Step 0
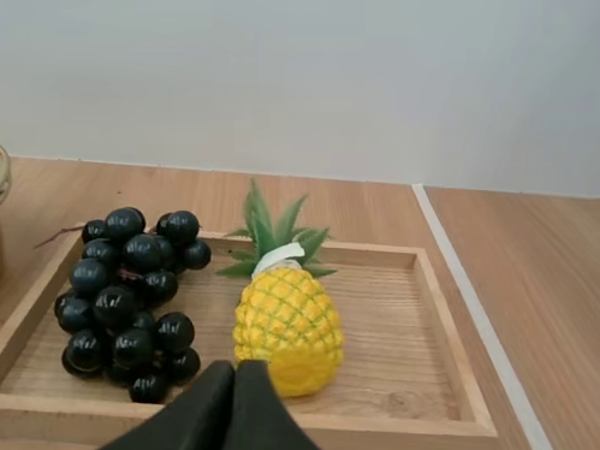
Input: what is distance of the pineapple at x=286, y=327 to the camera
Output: 22.0cm
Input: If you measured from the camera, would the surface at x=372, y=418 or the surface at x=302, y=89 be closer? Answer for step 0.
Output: The surface at x=372, y=418
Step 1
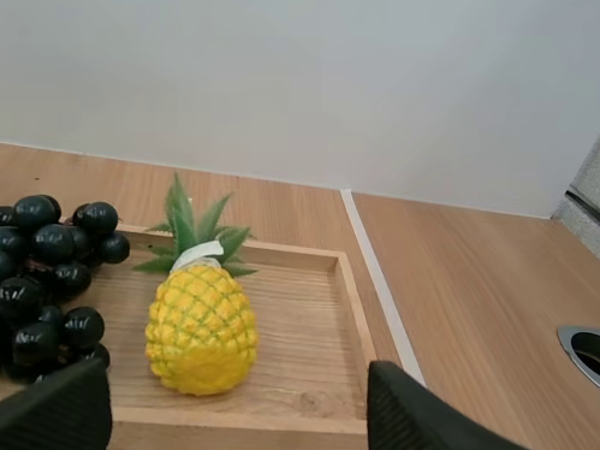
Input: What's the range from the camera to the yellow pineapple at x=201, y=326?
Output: 21.8cm
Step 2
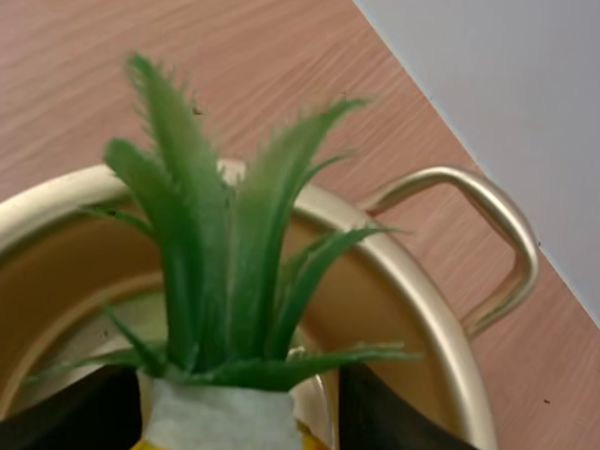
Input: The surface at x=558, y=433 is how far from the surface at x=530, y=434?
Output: 1.7cm
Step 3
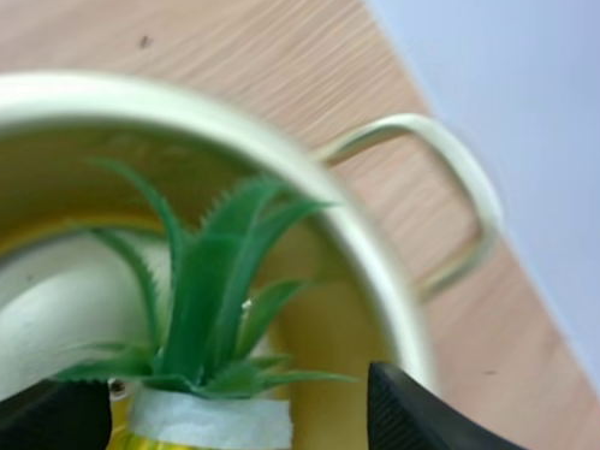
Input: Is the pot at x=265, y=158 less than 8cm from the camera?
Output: No
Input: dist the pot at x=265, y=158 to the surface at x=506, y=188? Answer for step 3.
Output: 17.3cm
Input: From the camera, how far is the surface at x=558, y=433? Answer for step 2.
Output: 22.8cm
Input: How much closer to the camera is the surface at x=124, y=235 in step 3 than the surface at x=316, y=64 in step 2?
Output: 7.4cm
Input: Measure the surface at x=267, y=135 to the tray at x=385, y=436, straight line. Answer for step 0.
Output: 32.6cm
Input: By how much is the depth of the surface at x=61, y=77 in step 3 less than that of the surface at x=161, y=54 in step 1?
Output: 31.9cm
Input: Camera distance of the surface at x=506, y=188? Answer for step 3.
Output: 24.9cm
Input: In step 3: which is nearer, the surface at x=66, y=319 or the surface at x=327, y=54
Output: The surface at x=66, y=319
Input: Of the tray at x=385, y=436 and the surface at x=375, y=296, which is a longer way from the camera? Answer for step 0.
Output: The surface at x=375, y=296
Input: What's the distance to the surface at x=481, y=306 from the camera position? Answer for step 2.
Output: 23.6cm
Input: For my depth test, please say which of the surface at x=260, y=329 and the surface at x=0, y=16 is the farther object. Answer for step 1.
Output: The surface at x=0, y=16
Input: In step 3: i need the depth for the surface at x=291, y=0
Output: 23.3cm
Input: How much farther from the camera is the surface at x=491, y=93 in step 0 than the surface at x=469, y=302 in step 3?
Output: 21.8cm
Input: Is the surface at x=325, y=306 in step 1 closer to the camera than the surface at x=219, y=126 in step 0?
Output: Yes
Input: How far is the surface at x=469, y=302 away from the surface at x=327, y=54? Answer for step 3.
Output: 14.4cm
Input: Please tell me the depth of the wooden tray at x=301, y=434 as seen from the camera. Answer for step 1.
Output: 22.3cm
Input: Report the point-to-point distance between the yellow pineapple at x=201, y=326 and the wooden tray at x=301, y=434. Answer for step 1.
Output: 7.3cm
